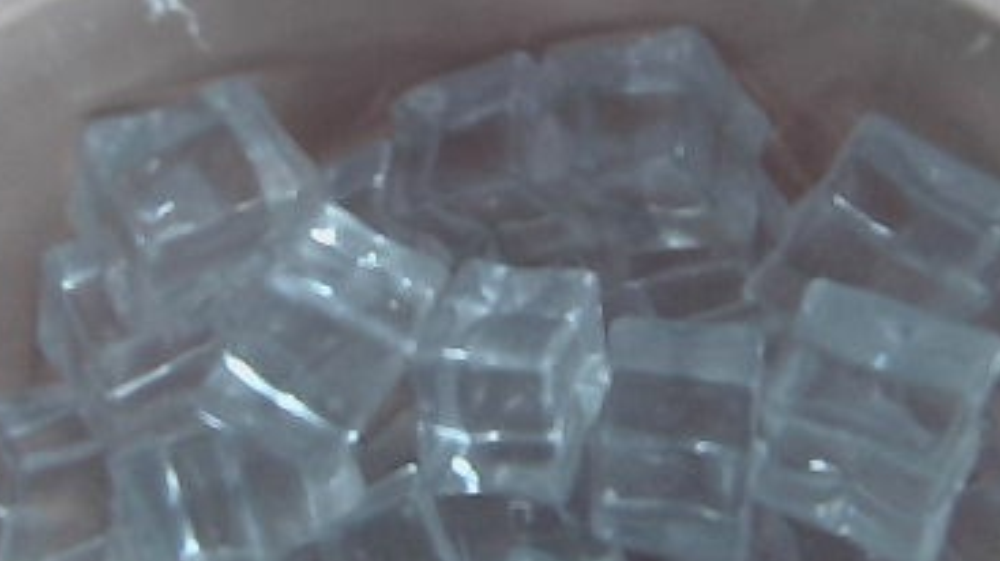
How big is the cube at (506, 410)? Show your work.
Actual size ~ 2.8 cm
Edges: (499, 492), (519, 270)
Size in the image = sqrt((519 - 499)**2 + (492 - 270)**2) = 223 px
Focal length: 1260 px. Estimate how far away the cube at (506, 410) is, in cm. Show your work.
Distance from the camera = focal length * actual size / size in the image = 1260 * 2.8 / 223 = 15.8 cm
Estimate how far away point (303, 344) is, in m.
0.16
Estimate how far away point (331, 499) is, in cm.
16.0
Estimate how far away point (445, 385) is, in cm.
16.0
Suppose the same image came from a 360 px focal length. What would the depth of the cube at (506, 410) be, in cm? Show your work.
Distance from the camera = focal length * actual size / size in the image = 360 * 2.8 / 223 = 4.5 cm
